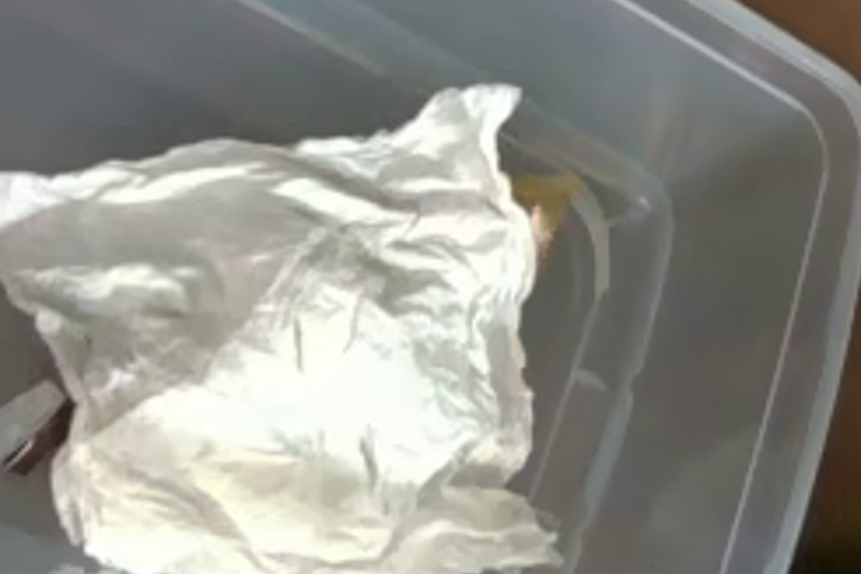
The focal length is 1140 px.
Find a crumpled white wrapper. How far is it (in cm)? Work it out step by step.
Pixel: (288, 355)
Endpoints: (74, 408), (518, 327)
Apparent size = √((518 − 74)² + (408 − 327)²) = 451 px
True size ≈ 12.0 cm
Depth = focal length × true size ÷ apparent size = 1140 × 12.0 ÷ 451 = 30.3 cm
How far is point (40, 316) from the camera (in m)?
0.28
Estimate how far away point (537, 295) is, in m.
0.37
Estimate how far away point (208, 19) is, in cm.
33.0
